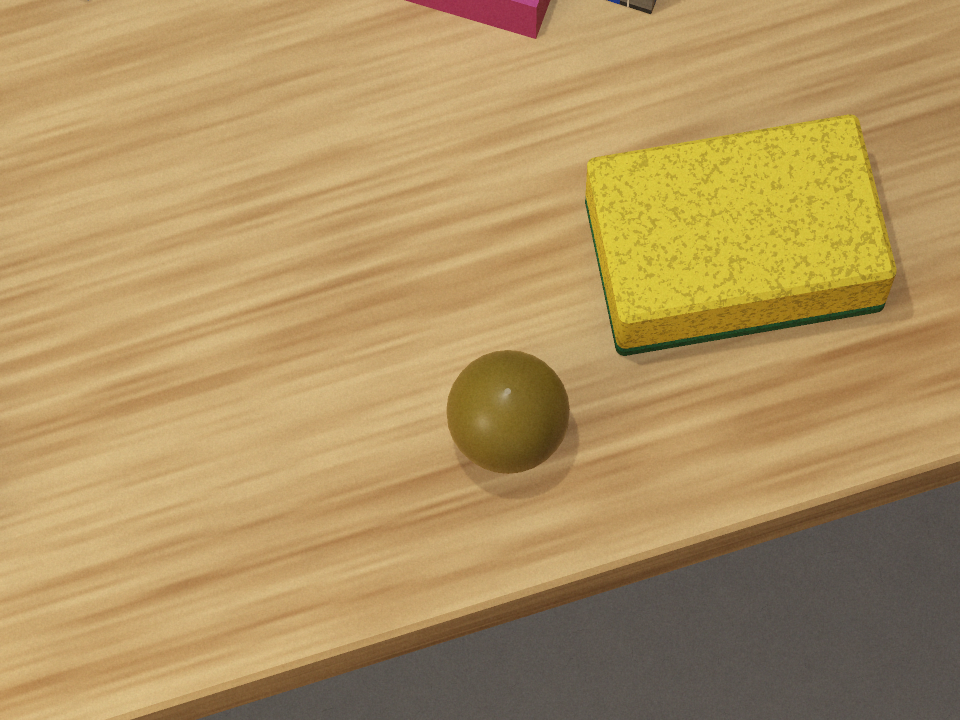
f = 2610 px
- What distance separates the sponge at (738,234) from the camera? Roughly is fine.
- 849 millimeters
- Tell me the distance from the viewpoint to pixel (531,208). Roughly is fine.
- 889 millimeters
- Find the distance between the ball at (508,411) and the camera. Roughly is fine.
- 823 millimeters
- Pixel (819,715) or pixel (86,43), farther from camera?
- Pixel (819,715)
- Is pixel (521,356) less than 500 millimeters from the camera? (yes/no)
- No
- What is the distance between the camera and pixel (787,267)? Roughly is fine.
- 845 millimeters
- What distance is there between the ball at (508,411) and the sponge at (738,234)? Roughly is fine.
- 98 millimeters
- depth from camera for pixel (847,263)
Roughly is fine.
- 845 millimeters
